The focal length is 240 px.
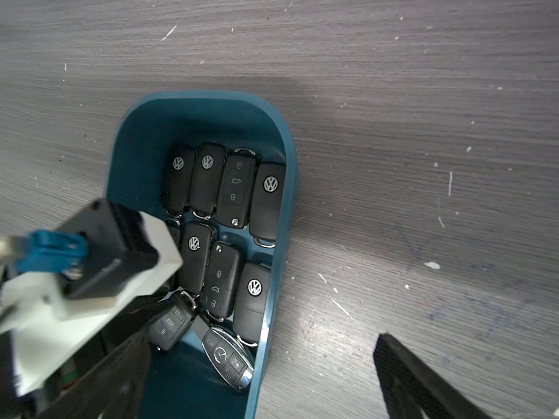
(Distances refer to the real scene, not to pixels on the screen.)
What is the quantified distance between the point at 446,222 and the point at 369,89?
0.112 metres

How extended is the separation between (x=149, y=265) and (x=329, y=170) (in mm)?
151

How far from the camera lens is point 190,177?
0.748ft

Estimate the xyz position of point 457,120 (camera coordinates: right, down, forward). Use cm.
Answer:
(12.8, -5.9, 17.5)

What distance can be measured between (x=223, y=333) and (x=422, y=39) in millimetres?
277

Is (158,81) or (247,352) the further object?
(158,81)

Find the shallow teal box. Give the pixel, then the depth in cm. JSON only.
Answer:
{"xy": [289, 155], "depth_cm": 14.3}

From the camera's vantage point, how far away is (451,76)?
0.177m

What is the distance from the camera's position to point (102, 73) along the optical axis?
303mm

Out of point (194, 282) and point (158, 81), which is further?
point (158, 81)

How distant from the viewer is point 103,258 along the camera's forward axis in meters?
0.104

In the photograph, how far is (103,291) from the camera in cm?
11.1

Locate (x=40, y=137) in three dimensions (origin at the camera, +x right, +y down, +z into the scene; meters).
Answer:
(-0.371, -0.104, 0.347)

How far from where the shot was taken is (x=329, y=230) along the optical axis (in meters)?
0.202

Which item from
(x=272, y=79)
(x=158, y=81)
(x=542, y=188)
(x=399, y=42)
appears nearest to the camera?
(x=542, y=188)

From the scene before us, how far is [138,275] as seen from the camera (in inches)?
4.53

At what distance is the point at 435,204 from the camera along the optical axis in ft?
0.582

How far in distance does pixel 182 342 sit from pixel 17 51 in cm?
52.9
